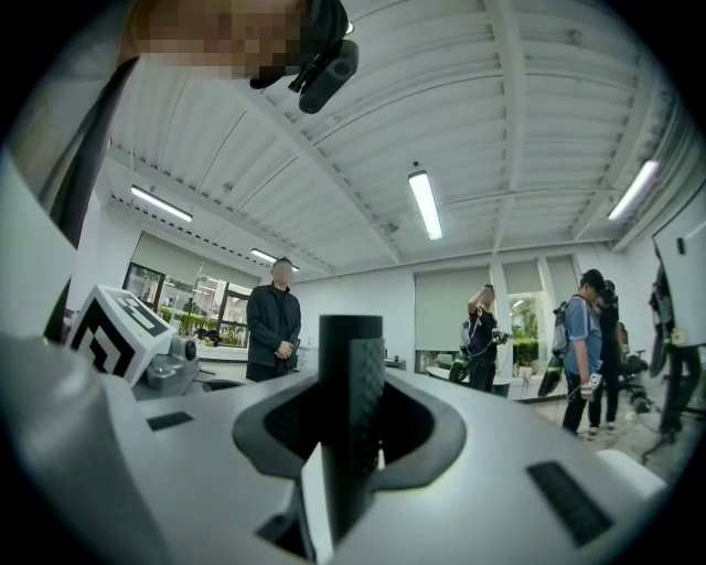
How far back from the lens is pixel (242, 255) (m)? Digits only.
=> 3.927
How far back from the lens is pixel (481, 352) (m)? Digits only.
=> 1.463
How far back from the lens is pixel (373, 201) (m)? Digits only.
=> 2.081
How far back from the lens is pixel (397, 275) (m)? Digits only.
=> 3.550
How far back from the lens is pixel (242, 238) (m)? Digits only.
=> 3.159
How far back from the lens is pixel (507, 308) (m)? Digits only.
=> 2.267
